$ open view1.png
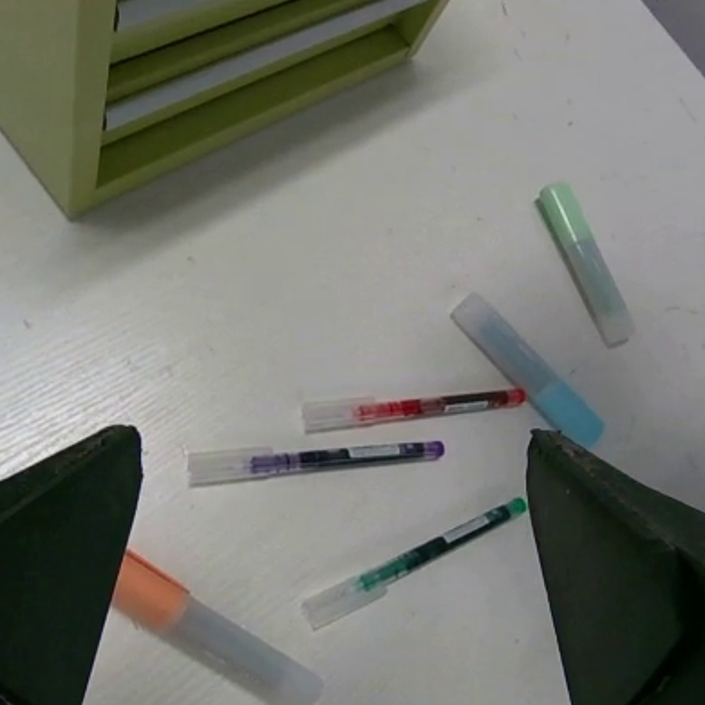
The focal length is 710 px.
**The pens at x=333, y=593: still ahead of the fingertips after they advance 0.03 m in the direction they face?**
yes

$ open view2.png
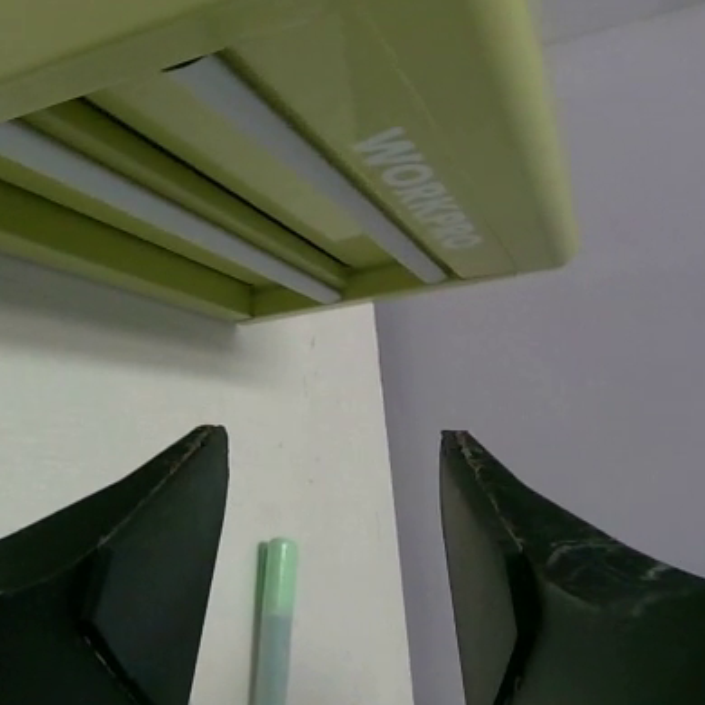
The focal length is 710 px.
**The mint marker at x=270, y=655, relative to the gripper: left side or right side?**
left

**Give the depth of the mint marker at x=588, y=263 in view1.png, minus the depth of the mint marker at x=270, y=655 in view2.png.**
0.079 m

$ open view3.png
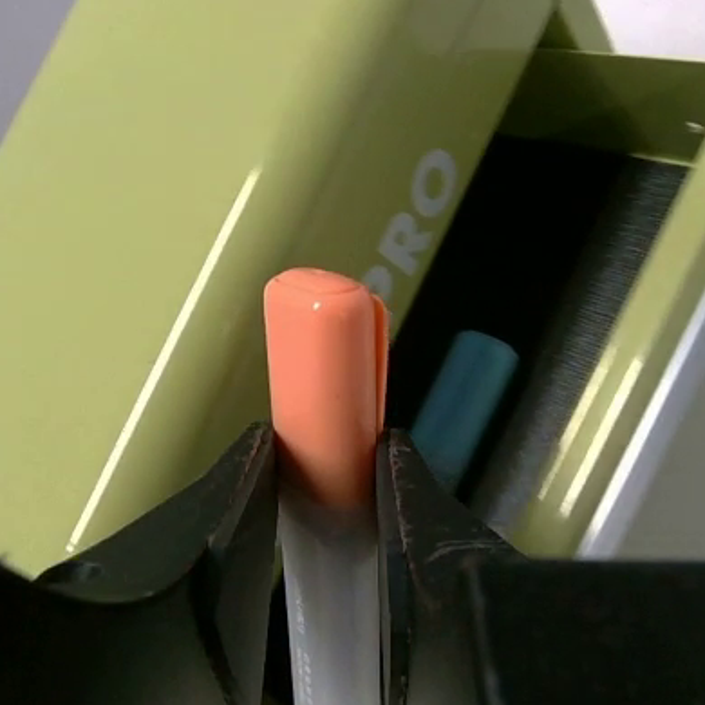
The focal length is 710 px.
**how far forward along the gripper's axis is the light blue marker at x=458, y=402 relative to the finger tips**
0.056 m

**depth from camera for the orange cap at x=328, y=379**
0.123 m

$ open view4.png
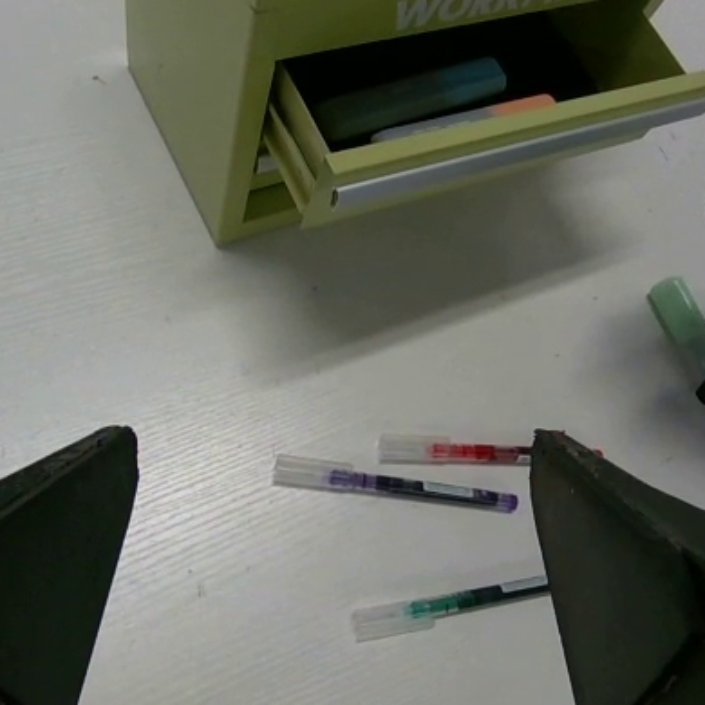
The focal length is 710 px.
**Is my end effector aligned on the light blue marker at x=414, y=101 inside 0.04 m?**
no

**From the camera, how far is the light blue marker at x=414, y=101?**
0.386 m

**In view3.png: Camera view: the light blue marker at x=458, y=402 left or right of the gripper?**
right

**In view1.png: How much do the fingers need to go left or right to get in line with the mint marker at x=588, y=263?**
right: 0.163 m

